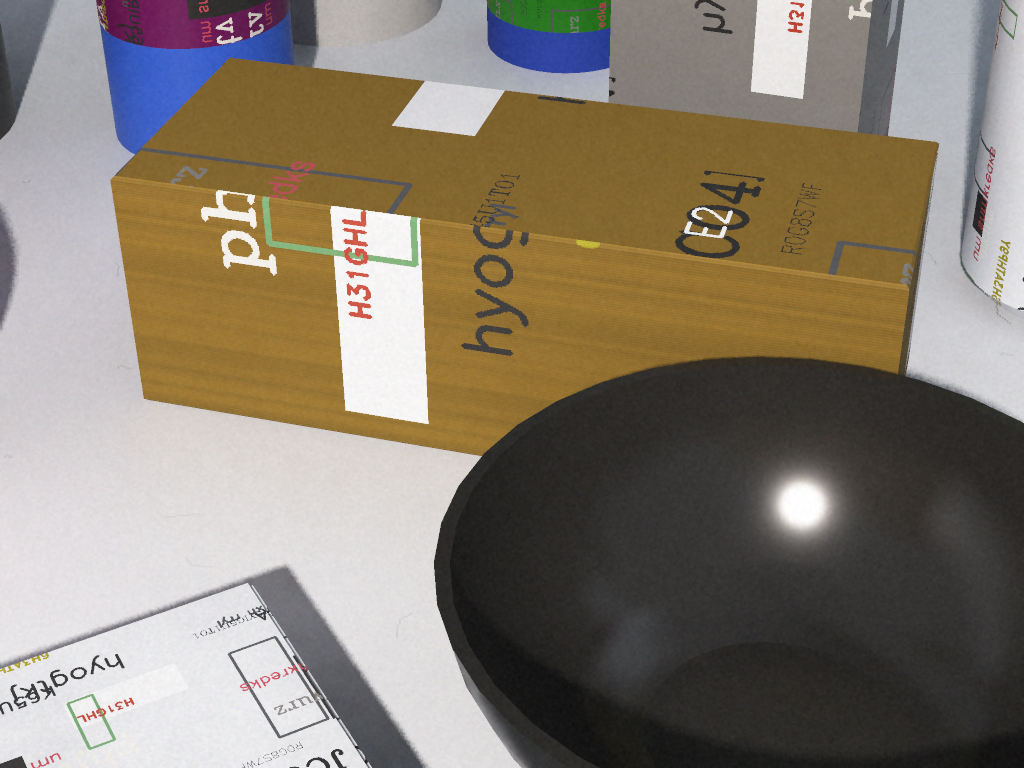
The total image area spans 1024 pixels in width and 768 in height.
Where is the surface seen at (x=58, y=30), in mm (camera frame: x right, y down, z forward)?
(-165, -129, 658)

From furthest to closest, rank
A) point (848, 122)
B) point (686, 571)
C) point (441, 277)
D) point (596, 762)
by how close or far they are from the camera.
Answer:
point (848, 122)
point (441, 277)
point (686, 571)
point (596, 762)

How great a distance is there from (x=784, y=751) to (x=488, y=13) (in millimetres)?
350

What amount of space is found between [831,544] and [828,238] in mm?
68

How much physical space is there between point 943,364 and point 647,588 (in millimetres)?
132

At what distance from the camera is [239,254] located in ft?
1.41

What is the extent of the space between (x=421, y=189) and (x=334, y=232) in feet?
0.07

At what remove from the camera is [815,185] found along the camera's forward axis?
422 millimetres

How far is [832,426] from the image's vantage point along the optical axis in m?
0.39

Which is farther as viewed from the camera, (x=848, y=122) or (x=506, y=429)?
(x=848, y=122)

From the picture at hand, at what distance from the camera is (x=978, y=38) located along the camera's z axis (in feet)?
2.12

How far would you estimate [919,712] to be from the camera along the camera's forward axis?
14.42 inches

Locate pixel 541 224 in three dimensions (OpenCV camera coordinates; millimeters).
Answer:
(7, -36, 408)

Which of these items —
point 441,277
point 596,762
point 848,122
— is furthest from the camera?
point 848,122

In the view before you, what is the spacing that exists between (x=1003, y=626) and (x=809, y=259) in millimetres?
88

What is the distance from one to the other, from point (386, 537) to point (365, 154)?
9.3 centimetres

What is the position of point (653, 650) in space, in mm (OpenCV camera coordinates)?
(30, 56, 381)

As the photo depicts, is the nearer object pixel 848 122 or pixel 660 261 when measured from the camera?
pixel 660 261

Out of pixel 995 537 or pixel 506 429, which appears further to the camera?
pixel 506 429

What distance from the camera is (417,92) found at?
0.46 metres

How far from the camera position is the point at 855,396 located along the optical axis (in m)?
0.39

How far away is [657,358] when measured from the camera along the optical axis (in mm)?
413

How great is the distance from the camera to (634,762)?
1.167ft
